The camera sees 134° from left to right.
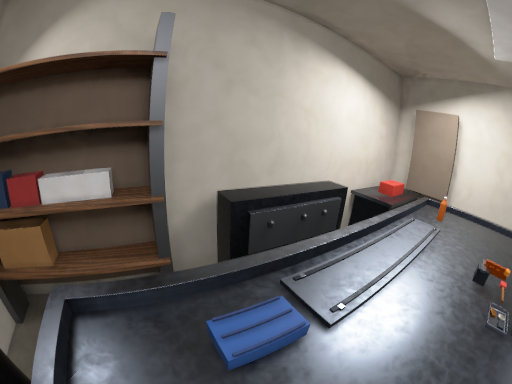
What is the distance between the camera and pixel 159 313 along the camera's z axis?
719 mm

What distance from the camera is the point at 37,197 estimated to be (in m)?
0.96

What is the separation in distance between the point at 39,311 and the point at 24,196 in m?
1.22

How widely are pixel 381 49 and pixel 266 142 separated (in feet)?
7.79

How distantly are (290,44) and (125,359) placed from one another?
2.77 meters

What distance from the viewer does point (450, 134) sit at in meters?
2.56

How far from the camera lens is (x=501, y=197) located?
6.313ft

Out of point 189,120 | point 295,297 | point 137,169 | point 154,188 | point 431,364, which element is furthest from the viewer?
point 189,120

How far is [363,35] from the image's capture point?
6.958ft

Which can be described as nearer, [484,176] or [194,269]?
[194,269]

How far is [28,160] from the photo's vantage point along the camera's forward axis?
3.276 feet

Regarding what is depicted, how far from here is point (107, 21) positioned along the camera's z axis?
43.57 inches

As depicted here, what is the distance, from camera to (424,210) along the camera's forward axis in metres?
2.13

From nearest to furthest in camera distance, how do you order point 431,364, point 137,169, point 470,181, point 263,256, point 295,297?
point 431,364 → point 295,297 → point 263,256 → point 137,169 → point 470,181

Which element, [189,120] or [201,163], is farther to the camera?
[201,163]

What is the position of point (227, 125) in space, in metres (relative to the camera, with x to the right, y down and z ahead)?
(-0.264, -0.616, 1.954)

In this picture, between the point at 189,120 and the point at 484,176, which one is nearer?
the point at 189,120

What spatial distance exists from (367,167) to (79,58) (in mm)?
3860

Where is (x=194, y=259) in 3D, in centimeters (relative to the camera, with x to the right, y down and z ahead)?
(-64.8, 71.1, 217.1)

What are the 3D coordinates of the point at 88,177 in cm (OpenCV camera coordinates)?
(-110.9, -9.6, 115.2)

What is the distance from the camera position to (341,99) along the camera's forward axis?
260.3cm

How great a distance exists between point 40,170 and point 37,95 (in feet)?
1.87

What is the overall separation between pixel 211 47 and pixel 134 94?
2.692ft
